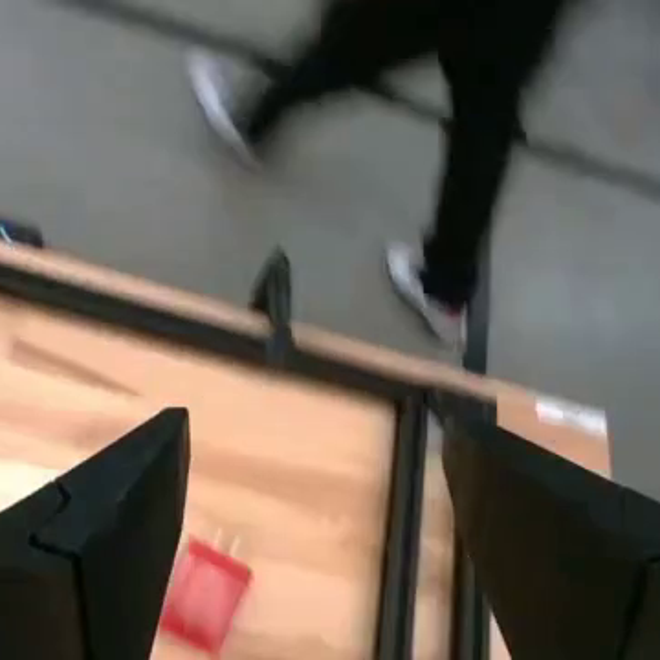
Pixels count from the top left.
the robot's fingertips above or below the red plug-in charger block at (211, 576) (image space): above
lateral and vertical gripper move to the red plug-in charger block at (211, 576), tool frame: left: 1.7 inches / down: 8.9 inches
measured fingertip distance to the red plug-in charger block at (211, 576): 12.2 inches
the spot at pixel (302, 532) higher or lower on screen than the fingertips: lower
